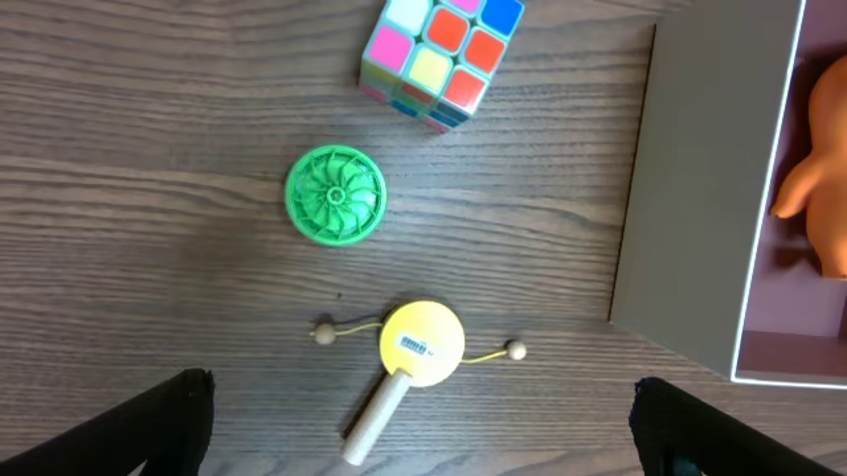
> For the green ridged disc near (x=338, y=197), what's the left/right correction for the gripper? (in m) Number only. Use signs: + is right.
-0.043
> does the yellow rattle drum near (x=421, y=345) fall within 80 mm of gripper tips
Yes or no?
no
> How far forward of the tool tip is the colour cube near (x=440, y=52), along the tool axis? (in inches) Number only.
5.2
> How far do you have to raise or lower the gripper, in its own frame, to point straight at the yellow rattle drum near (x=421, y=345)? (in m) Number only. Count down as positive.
0.091
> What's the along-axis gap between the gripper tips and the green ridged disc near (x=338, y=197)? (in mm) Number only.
133
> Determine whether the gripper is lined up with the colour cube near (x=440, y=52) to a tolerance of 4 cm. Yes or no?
no
